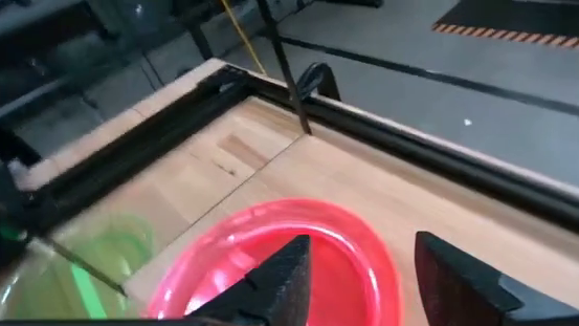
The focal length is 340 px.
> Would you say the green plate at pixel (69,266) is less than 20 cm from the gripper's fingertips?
no
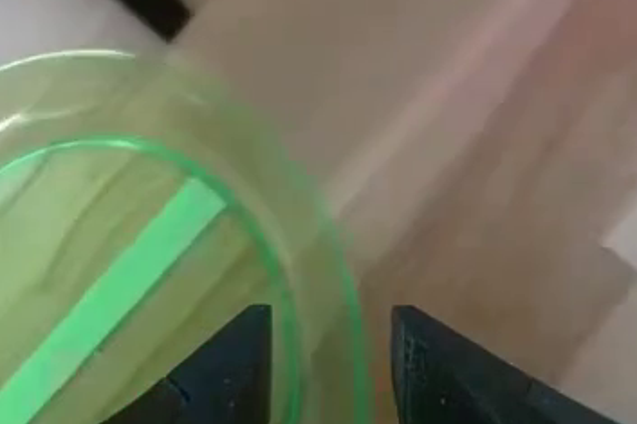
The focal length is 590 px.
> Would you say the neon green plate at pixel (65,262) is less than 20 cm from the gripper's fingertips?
yes
